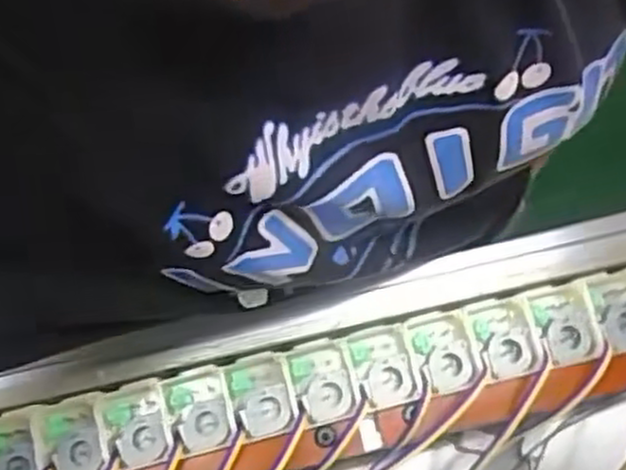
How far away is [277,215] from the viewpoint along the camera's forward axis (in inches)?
12.26

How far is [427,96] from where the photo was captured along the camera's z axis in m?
0.29

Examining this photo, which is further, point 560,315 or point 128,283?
point 560,315

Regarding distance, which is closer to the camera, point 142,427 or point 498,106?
point 498,106

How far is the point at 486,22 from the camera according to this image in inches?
10.25

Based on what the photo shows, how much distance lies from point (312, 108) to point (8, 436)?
259mm

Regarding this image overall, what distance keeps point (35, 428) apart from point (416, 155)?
257 millimetres

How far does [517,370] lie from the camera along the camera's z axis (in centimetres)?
41.7

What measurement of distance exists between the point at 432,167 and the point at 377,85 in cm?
5.7

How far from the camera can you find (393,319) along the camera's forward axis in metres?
0.45

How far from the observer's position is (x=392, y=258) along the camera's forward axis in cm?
39.1

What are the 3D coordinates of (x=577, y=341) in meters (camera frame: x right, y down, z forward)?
(0.152, 0.061, 0.422)

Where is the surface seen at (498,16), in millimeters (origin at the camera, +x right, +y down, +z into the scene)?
(66, -77, 260)

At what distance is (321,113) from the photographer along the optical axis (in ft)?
0.93

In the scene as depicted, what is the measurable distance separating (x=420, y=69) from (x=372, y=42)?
2.6cm

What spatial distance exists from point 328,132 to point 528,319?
19.2cm

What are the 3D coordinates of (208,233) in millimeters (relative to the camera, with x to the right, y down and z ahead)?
(-42, -1, 292)

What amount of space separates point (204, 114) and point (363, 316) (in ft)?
0.70

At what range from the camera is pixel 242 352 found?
43.6 cm

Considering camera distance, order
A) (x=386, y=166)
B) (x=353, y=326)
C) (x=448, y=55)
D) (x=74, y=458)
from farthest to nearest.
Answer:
(x=353, y=326) → (x=74, y=458) → (x=386, y=166) → (x=448, y=55)

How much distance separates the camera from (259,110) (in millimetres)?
271

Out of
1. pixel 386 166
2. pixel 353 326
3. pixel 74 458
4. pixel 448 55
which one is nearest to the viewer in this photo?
pixel 448 55

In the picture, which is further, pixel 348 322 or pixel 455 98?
pixel 348 322
